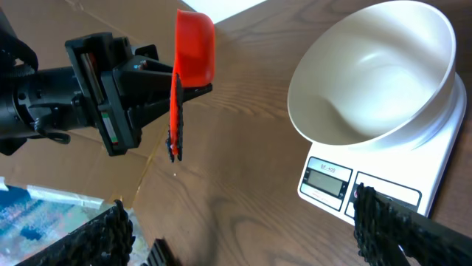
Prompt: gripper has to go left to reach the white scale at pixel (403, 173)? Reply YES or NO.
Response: NO

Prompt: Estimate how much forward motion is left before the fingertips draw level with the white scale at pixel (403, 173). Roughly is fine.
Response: 14 cm

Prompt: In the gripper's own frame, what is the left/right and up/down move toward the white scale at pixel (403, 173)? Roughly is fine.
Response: right: 18 cm and down: 7 cm

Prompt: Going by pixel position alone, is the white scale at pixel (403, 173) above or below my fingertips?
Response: above

